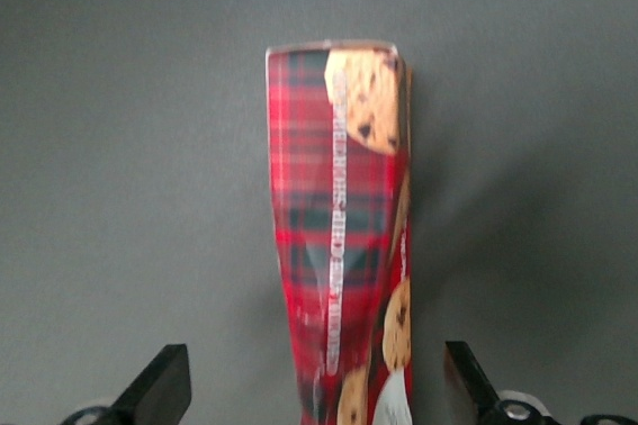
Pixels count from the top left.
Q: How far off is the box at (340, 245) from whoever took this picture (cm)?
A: 15.2 centimetres.
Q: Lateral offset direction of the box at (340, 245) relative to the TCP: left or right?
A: Right.
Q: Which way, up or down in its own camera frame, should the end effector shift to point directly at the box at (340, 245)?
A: Up.
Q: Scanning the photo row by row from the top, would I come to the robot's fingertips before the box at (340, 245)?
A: No.
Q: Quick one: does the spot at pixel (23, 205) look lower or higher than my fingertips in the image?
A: Higher.
